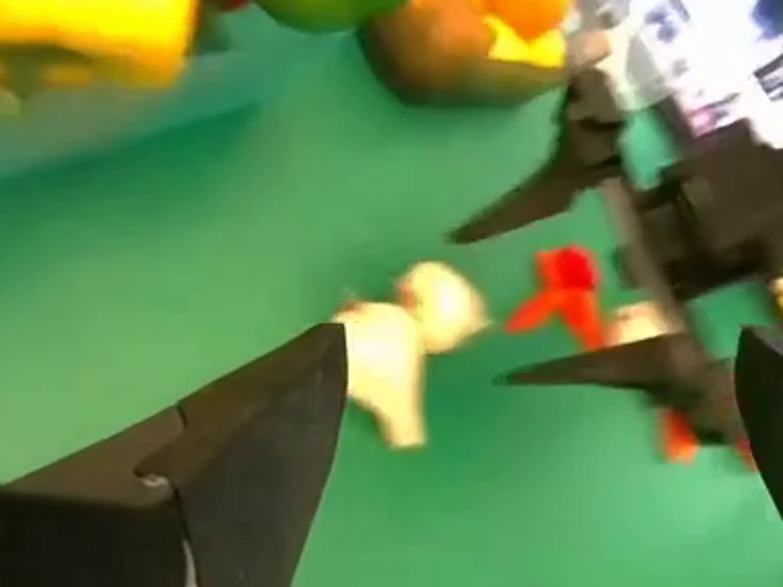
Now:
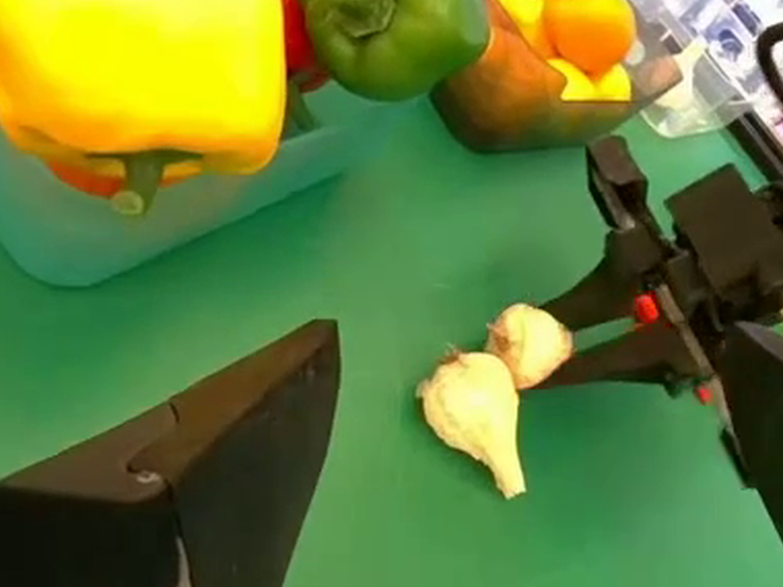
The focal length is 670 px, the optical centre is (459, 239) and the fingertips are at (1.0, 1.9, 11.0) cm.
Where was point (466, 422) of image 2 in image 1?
[361, 372]
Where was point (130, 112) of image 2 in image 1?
out of view
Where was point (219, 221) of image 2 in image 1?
[111, 139]
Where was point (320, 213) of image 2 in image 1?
[227, 145]
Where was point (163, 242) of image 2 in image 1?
[43, 154]
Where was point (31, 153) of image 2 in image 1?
out of view
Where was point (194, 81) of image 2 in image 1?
out of view
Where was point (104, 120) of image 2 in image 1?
out of view
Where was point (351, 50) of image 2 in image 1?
out of view
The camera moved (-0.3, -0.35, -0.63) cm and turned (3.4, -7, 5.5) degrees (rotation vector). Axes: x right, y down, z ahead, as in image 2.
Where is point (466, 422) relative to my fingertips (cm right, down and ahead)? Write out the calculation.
Match in image 1: (361, 372)
Lens distortion: small
Corrected for the turn = (361, 372) rotated by (-3.4, 7, -5.5) degrees = (458, 417)
Disparity in x = 458 - 466 = -8 px, too small to triangulate
Depth by eye ~ 27.2 cm
Right of the camera = (x - centre x) * depth / focal length = (466 - 459) * 27.2 / 670 = 0.3 cm
Down from the camera = (y - centre y) * depth / focal length = (422 - 239) * 27.2 / 670 = 7.4 cm
From the fingertips = (right, down, depth) - fingertips = (0.3, 7.4, 27.2) - (1.0, 1.9, 11.0) = (-0.7, 5.5, 16.2) cm
Between the fingers? no
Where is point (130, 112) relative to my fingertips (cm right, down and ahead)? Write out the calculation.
Match in image 1: out of view, so can't triangulate
Depth by eye ~ 15.4 cm
Right of the camera = (x - centre x) * depth / focal length = (130 - 459) * 15.4 / 670 = -7.6 cm
Down from the camera = (y - centre y) * depth / focal length = (112 - 239) * 15.4 / 670 = -2.9 cm
From the fingertips = (right, down, depth) - fingertips = (-7.6, -2.9, 15.4) - (1.0, 1.9, 11.0) = (-8.6, -4.8, 4.4) cm
Between the fingers? no
